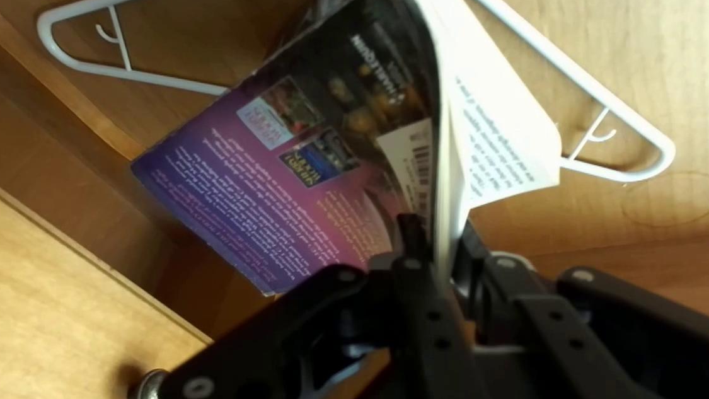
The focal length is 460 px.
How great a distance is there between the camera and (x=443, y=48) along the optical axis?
142mm

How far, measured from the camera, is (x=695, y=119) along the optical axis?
283mm

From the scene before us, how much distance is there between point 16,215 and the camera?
0.580 feet

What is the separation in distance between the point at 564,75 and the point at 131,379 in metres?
0.280

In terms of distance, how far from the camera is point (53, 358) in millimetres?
180

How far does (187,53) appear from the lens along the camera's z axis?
0.300 meters

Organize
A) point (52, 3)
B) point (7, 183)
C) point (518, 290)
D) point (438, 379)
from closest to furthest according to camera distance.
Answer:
point (438, 379) < point (518, 290) < point (52, 3) < point (7, 183)

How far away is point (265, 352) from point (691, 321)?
92 millimetres

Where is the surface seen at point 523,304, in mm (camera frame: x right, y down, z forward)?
(37, 23, 103)

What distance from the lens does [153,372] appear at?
0.206m

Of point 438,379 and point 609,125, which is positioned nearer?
point 438,379

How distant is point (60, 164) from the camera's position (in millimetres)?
360

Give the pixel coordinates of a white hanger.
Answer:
(571, 68)

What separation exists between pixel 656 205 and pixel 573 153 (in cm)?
8.7

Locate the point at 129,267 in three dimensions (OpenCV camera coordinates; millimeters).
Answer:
(-196, 59, 400)

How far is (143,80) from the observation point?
1.045ft

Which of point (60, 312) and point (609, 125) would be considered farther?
point (609, 125)

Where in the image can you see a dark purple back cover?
(268, 207)

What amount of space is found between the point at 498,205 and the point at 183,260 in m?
0.285
